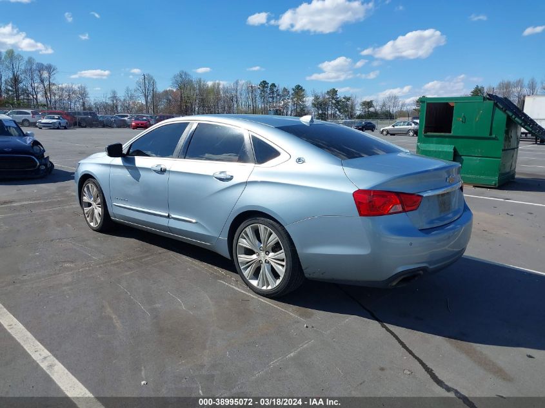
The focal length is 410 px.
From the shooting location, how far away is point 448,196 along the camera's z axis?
3.64 metres

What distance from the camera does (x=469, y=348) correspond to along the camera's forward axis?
3.10 metres

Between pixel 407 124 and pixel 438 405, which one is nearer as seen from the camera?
pixel 438 405

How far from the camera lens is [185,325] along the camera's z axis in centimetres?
335

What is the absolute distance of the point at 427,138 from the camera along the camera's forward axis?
11.0 metres

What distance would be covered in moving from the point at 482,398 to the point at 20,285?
4.05 m

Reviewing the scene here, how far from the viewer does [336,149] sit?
12.6ft

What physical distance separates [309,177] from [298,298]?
119cm

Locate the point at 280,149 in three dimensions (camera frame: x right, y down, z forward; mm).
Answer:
(71, -501, 3791)

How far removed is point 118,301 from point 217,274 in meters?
1.04

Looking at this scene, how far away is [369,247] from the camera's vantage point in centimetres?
315

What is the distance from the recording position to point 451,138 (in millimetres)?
10492

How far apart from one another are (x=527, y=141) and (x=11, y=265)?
3762 cm

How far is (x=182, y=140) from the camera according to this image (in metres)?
4.63

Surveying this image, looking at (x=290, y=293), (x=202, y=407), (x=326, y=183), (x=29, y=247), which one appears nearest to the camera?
(x=202, y=407)

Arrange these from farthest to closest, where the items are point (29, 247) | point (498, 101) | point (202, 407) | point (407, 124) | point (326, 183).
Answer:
point (407, 124) > point (498, 101) > point (29, 247) > point (326, 183) > point (202, 407)

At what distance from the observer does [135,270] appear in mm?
4461

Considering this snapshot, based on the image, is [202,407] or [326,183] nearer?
[202,407]

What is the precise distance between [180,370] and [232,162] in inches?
78.9

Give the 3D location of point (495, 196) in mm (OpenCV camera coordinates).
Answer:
(4956, -158, 9211)

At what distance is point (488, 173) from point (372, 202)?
8310 mm

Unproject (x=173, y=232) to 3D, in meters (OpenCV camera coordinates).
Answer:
(-1.09, 0.31, 4.59)

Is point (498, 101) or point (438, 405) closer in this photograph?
point (438, 405)
